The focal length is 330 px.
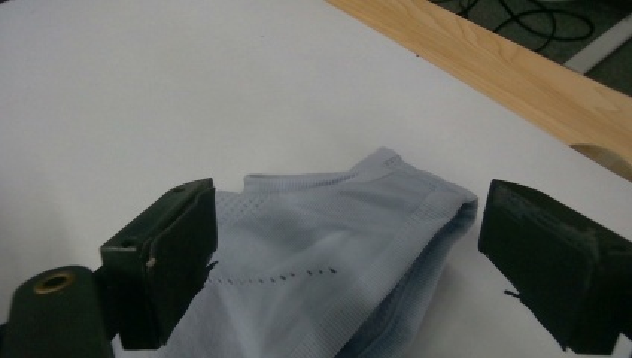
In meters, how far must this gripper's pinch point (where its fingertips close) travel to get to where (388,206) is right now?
0.073

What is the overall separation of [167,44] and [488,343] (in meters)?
0.347

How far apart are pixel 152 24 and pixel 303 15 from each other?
156mm

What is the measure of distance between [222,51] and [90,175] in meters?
0.153

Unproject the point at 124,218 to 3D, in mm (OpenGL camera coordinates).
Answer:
(-125, -26, -211)

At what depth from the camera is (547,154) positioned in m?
0.214

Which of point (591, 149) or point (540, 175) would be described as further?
point (591, 149)

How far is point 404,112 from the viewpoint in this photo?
0.242 m

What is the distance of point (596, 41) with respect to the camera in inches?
44.61

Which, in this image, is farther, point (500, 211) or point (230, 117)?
point (230, 117)

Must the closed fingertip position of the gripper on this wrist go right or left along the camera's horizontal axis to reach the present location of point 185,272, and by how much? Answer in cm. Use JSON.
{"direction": "left", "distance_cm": 3.9}

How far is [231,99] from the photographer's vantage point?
264mm

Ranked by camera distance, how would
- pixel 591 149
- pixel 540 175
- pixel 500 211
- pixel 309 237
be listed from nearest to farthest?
pixel 500 211 → pixel 309 237 → pixel 540 175 → pixel 591 149

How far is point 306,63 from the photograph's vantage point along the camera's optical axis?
0.280 meters

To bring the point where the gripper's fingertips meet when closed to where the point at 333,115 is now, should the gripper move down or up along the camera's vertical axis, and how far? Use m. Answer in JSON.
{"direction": "up", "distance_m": 0.054}

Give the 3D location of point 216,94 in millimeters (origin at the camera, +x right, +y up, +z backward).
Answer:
(-82, 69, -268)

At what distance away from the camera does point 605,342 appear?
0.064 meters

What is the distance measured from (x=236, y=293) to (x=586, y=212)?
0.207 metres

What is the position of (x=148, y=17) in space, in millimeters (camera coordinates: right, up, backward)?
(-176, 170, -340)

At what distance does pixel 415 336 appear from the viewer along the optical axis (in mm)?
153

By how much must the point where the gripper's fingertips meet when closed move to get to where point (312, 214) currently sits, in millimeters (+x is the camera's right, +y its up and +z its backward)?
(-11, -14, -73)

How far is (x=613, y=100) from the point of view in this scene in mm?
258

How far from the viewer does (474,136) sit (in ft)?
0.741

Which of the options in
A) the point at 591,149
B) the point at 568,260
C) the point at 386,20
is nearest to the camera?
the point at 568,260

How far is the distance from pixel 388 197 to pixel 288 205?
58 mm

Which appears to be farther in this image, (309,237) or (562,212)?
(309,237)

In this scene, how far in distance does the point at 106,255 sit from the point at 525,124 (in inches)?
10.14
